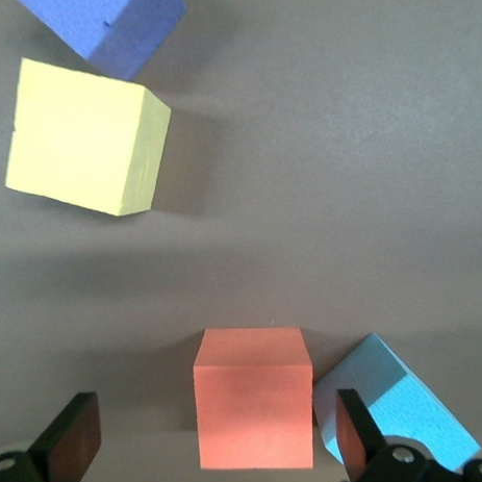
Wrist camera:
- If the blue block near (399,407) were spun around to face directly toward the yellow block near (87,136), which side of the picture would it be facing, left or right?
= left
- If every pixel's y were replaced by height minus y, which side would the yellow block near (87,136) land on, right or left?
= left
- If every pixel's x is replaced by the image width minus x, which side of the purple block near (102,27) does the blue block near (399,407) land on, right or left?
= left
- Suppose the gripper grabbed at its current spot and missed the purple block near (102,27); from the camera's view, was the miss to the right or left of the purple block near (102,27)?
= right
